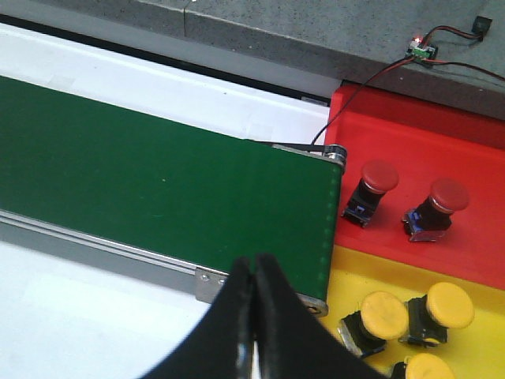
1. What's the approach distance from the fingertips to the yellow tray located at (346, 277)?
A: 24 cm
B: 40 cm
A
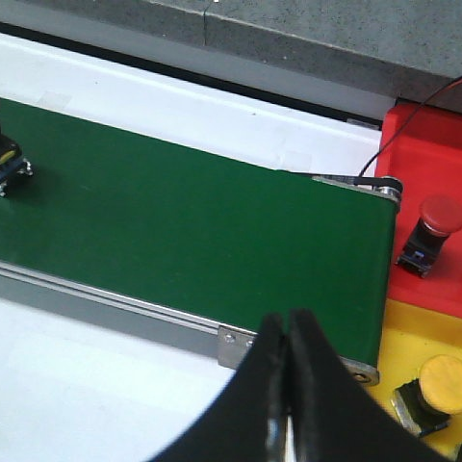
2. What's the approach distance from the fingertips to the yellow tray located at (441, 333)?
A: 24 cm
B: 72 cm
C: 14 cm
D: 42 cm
A
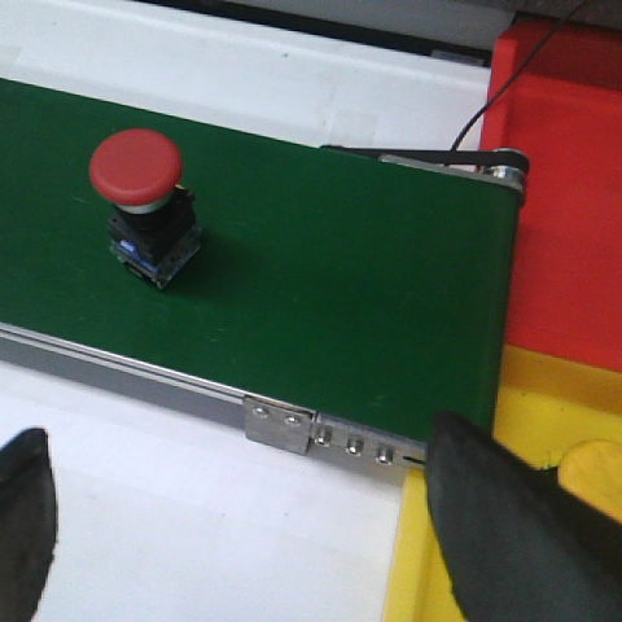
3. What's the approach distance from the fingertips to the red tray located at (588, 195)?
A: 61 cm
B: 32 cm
B
